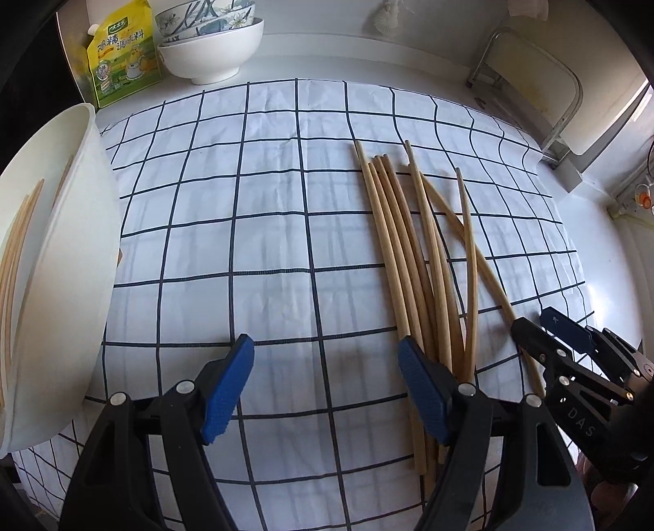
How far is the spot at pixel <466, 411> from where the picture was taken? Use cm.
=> approx. 6.1 centimetres
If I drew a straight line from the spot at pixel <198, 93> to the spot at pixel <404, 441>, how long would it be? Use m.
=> approx. 0.330 metres
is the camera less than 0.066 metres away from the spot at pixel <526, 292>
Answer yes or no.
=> no
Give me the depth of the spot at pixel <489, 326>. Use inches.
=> approx. 5.6 inches
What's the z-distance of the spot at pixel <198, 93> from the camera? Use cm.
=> approx. 17.8 centimetres
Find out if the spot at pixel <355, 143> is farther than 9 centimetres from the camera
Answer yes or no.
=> yes
